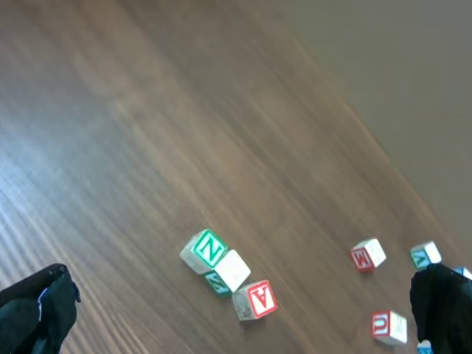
distance from fingertips to the red-faced cube at (367, 253) ... 16.4 in.
L/R of the green-faced cube at (206, 249) w.r.t. gripper ... Left.
the green-faced cube at (206, 249) distance along gripper axis ... 7.8 in.
